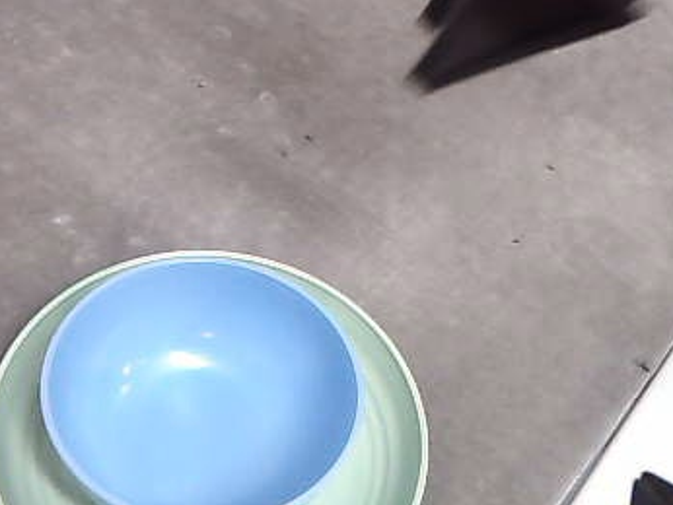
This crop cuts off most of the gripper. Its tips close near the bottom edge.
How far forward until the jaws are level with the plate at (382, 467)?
25.9 cm more.
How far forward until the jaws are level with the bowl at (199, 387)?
28.9 cm more.
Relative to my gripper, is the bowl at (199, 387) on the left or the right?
Confirmed: left.
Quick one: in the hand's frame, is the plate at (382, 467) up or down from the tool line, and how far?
Shift 15.5 cm down.
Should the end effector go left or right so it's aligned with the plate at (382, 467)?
Right, as far as I can tell.
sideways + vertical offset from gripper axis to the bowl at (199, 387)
Move the gripper 5.5 cm left and 12.8 cm down.
